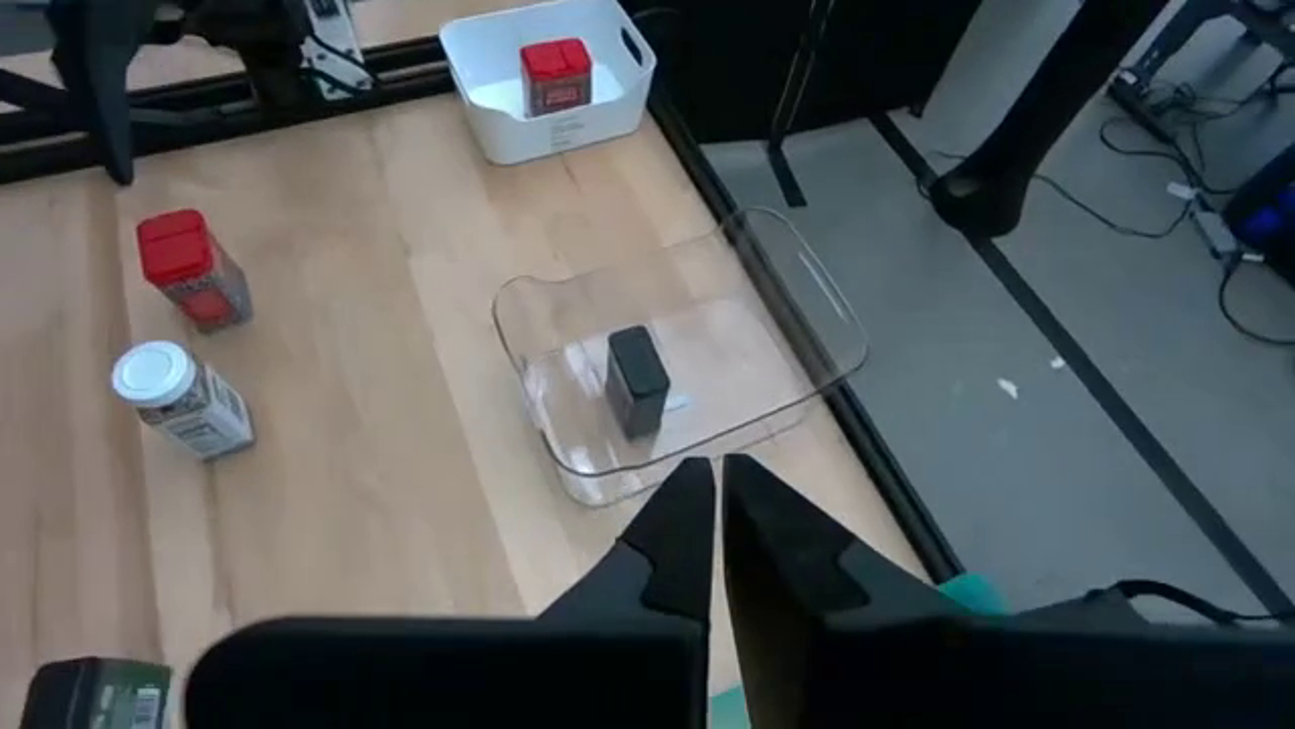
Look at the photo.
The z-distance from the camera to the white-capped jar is 42.5 centimetres.
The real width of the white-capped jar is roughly 5.1 centimetres.
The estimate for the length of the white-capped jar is 10.9 centimetres.
